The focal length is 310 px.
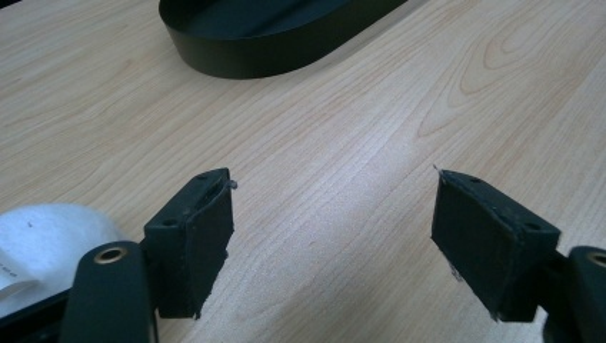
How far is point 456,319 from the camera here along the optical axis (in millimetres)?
117

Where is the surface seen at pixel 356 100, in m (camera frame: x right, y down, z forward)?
(0.033, -0.044, 0.194)

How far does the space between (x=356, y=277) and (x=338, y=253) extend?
0.043 ft

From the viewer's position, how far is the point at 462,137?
167 mm

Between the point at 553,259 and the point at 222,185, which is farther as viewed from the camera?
the point at 222,185

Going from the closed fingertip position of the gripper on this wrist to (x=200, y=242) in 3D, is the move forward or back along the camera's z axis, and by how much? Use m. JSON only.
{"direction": "back", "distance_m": 0.038}

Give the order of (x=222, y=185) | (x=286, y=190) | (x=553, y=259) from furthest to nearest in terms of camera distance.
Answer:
(x=286, y=190)
(x=222, y=185)
(x=553, y=259)

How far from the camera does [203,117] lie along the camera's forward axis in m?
0.201

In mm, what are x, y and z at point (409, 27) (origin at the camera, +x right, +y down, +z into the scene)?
(81, -109, 234)

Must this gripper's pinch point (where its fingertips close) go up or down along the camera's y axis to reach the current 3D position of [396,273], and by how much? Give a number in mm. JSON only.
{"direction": "down", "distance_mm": 35}

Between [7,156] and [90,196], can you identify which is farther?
[7,156]

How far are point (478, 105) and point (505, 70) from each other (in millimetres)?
38

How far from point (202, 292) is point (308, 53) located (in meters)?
0.180

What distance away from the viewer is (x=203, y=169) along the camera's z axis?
175 mm

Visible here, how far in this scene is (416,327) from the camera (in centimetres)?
11.7

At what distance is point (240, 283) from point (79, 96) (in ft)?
0.661

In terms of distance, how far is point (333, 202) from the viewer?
15.3 centimetres

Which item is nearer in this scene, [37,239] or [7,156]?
[37,239]

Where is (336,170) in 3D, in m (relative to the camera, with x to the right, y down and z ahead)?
(0.018, -0.001, 0.164)

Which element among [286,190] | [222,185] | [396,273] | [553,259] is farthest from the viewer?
[286,190]

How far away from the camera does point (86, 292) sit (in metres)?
0.055

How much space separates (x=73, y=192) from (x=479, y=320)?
212mm

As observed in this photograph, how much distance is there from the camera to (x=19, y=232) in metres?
0.100

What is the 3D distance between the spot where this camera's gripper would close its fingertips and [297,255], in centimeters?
4.1

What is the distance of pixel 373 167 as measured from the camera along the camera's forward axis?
0.162 m

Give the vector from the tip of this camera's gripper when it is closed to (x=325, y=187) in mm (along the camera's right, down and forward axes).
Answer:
(2, 1, 45)

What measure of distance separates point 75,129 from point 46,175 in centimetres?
3.8
